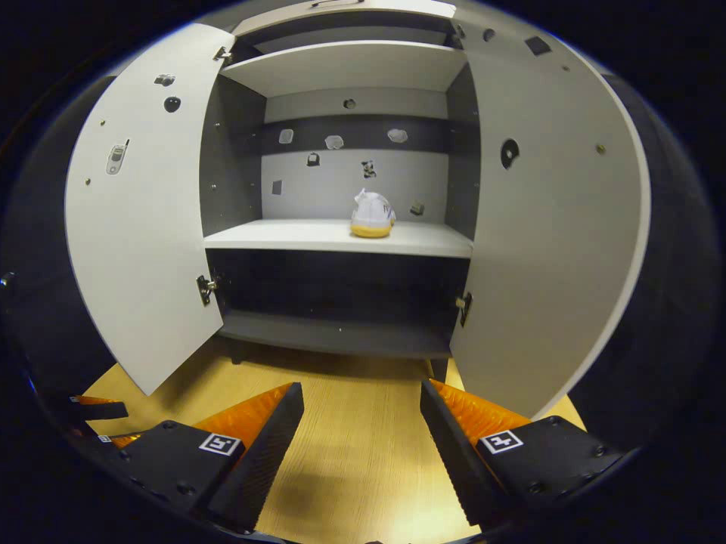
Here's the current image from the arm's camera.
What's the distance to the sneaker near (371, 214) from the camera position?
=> Roughly 14.3 inches
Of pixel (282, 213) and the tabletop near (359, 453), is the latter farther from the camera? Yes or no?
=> No
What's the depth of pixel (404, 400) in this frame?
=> Roughly 16.3 inches
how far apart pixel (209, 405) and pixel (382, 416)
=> Roughly 13.7 inches
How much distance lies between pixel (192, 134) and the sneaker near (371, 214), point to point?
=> Roughly 14.2 inches
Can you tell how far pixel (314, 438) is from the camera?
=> Roughly 12.3 inches
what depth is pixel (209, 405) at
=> Roughly 13.3 inches
